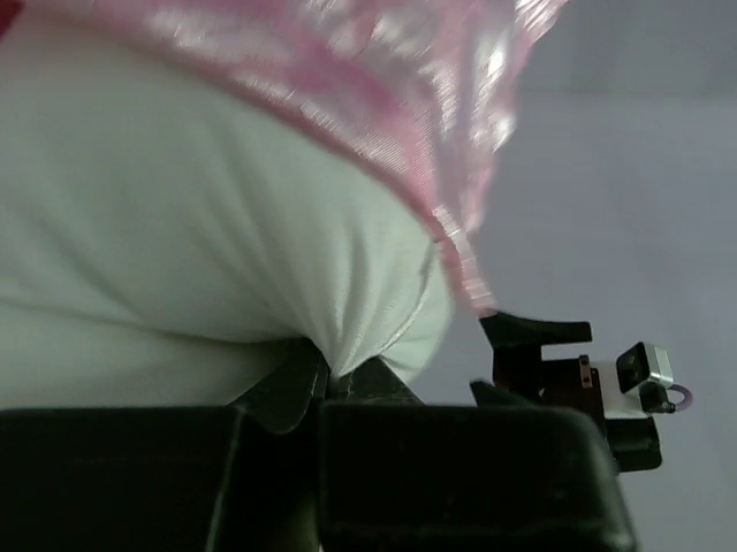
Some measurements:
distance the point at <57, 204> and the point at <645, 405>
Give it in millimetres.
My estimate is 467 mm.
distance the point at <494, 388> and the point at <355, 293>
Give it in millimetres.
My estimate is 333 mm.
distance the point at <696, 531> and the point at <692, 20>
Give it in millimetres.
My estimate is 762 mm.
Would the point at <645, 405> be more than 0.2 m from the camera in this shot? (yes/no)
yes
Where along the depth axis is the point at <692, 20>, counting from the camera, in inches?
22.9 in from the camera.
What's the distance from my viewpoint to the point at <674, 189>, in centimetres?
Roughly 75.3 cm.
